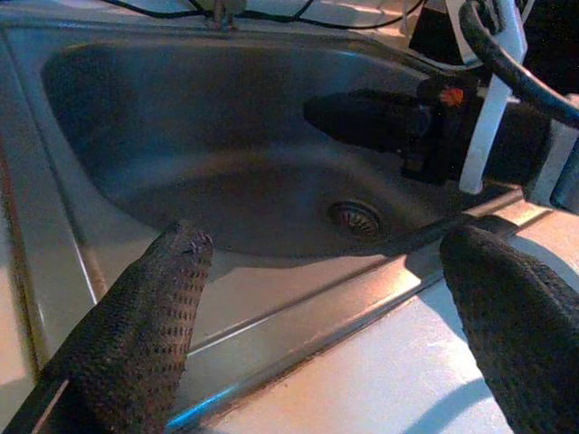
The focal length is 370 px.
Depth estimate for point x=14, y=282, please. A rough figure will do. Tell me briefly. It's 12cm away.
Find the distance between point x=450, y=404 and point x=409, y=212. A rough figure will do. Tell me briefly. I get 43cm.
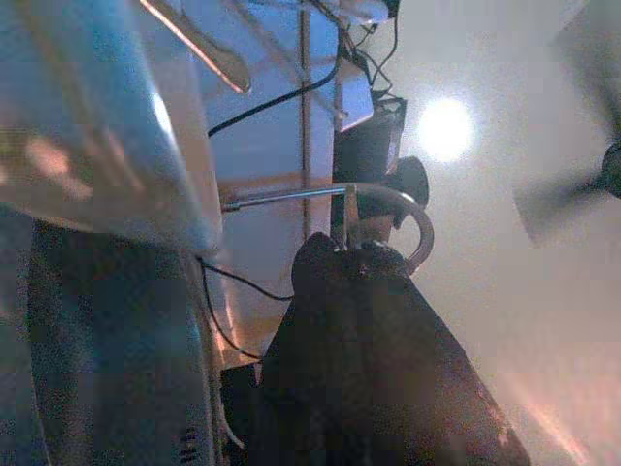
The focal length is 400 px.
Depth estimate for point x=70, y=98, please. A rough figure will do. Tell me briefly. It's 7cm away.
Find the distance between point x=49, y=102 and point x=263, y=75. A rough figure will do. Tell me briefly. I get 41cm.
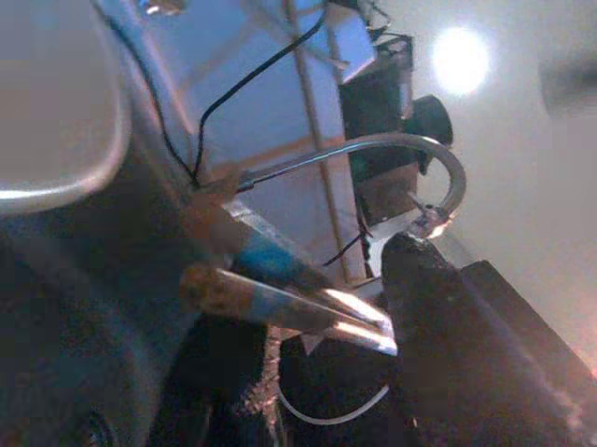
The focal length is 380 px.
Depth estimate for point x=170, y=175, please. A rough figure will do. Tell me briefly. It's 40cm away.
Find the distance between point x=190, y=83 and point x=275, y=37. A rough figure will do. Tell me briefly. I get 11cm.
